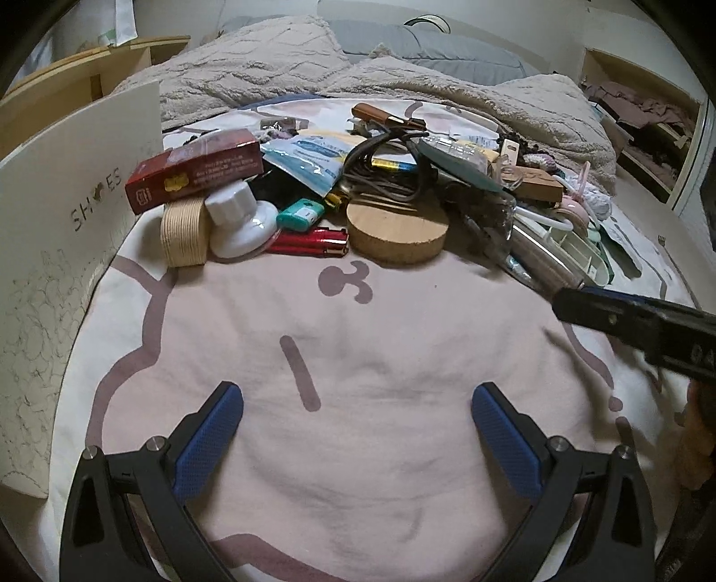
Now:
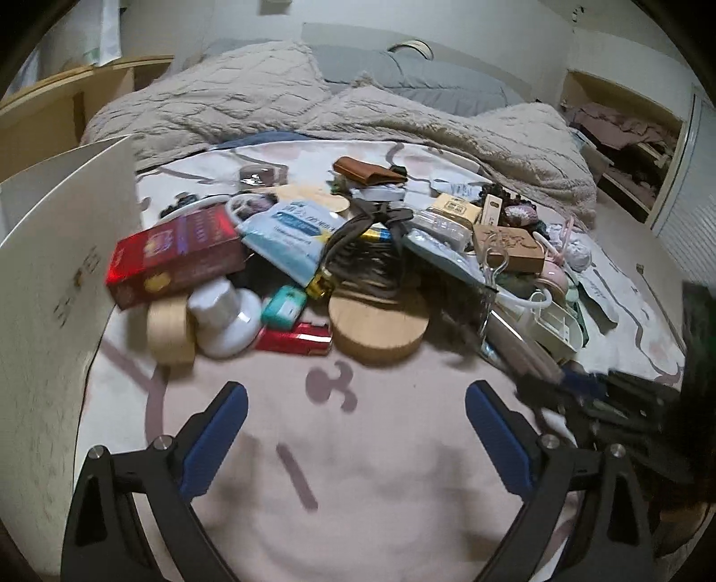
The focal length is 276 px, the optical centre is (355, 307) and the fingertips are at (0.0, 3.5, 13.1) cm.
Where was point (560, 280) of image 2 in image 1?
[581, 213]
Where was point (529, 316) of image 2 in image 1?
[551, 241]
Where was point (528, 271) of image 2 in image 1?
[547, 200]
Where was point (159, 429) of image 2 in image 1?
[158, 329]
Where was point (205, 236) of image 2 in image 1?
[227, 142]
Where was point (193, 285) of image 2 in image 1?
[211, 188]
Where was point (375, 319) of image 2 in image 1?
[393, 220]
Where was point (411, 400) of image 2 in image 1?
[431, 296]
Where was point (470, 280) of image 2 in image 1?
[488, 186]
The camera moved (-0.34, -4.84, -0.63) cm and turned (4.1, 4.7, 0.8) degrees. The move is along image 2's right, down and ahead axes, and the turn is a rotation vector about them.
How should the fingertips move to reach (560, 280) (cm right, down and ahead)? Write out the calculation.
Match in image 1: (581, 213)
Lens distortion: too large to triangulate
Estimated depth ~ 19.8 cm
Right of the camera ~ 18.7 cm
Down from the camera ~ -2.4 cm
Offset = (right, down, depth) - fingertips = (18.7, -2.4, 19.8) - (0.0, 3.5, 13.1) = (18.7, -5.9, 6.7) cm
Between the fingers? no
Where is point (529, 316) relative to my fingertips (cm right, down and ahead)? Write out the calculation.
Match in image 1: (551, 241)
Lens distortion: too large to triangulate
Estimated depth ~ 17.9 cm
Right of the camera ~ 13.2 cm
Down from the camera ~ 0.7 cm
Offset = (right, down, depth) - fingertips = (13.2, 0.7, 17.9) - (0.0, 3.5, 13.1) = (13.2, -2.8, 4.8) cm
Between the fingers? no
